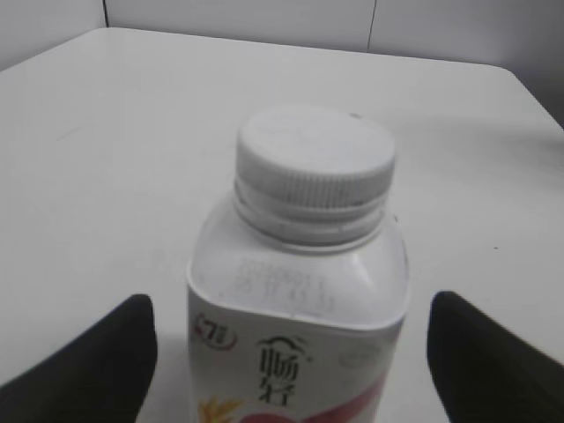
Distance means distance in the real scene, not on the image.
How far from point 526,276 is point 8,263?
0.288 m

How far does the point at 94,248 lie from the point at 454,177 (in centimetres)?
26.3

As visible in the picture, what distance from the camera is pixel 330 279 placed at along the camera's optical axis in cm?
9.9

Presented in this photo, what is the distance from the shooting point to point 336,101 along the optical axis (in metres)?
0.462

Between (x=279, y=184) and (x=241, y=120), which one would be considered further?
(x=241, y=120)

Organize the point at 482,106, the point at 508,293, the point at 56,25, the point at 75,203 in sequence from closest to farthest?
the point at 508,293 → the point at 75,203 → the point at 482,106 → the point at 56,25

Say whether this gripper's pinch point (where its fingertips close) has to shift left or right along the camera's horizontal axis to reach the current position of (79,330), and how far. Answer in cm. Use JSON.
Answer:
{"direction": "left", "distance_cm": 9.6}

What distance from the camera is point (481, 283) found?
24.5 cm

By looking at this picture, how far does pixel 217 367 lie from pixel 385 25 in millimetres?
585

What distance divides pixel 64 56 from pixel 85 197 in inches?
12.81

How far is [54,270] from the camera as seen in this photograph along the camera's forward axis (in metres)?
0.231

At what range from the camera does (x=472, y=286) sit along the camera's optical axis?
24.2cm

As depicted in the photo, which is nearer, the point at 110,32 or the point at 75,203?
the point at 75,203

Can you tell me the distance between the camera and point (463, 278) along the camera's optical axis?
24.7 cm

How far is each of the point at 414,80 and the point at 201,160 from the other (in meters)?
0.316

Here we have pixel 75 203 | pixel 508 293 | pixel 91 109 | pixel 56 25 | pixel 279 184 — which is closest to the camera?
pixel 279 184

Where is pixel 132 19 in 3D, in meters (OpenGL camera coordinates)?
(-0.226, 0.268, -0.661)

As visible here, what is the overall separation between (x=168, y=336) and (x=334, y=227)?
0.135 meters

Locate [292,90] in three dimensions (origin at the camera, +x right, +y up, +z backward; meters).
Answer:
(0.011, 0.119, -0.485)

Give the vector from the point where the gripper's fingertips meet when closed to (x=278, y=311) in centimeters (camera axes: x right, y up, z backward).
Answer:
(-0.4, 1.0, 2.2)

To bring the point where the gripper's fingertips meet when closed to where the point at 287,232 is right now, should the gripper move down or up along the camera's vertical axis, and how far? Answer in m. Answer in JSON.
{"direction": "up", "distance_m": 0.027}

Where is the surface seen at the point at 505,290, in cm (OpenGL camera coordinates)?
(12.3, -5.2, -24.2)

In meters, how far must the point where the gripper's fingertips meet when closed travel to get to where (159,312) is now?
0.114

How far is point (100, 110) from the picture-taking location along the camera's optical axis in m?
0.409

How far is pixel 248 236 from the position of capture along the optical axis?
0.104 meters

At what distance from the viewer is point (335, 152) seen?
9.9cm
